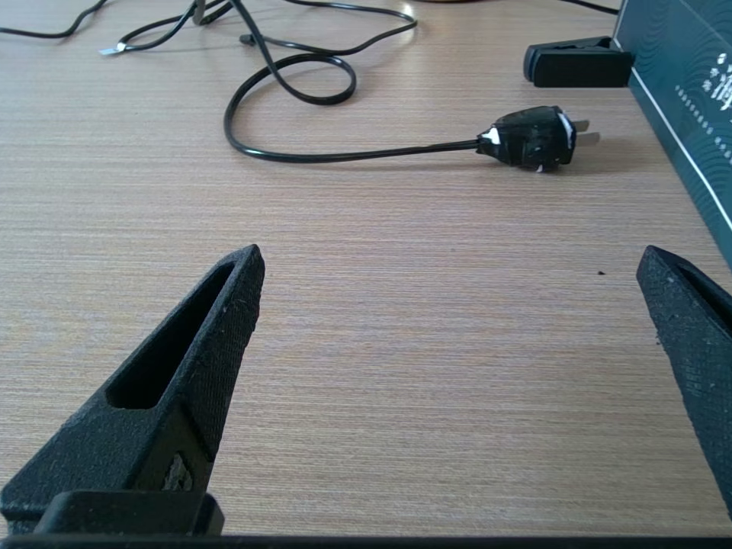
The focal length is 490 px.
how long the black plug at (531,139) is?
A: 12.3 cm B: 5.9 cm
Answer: B: 5.9 cm
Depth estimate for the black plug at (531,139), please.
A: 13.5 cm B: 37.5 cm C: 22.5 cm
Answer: C: 22.5 cm
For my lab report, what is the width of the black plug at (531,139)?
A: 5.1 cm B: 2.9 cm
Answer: B: 2.9 cm
